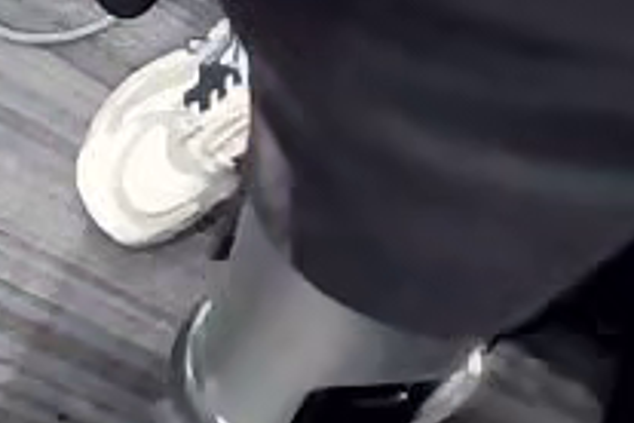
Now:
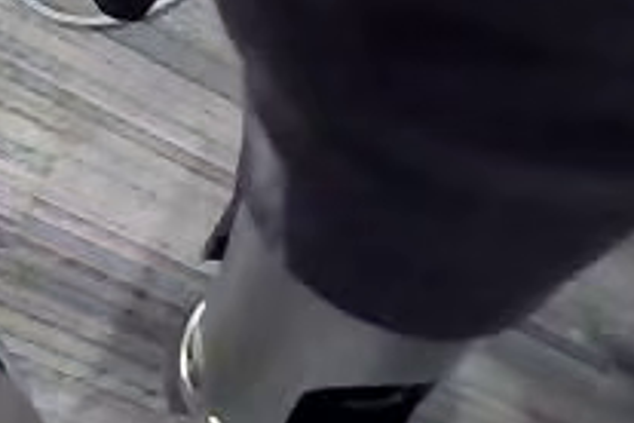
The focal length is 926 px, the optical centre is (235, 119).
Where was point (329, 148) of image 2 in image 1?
on the gripper
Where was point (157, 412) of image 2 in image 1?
out of view
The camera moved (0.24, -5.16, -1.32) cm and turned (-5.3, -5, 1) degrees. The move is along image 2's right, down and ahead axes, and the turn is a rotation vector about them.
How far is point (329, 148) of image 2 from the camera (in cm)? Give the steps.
Match in image 1: it moves with the camera, so can't triangulate
Estimated depth ≈ 8.6 cm
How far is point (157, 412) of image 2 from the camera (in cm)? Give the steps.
Match in image 1: out of view, so can't triangulate
Estimated depth ≈ 65.7 cm
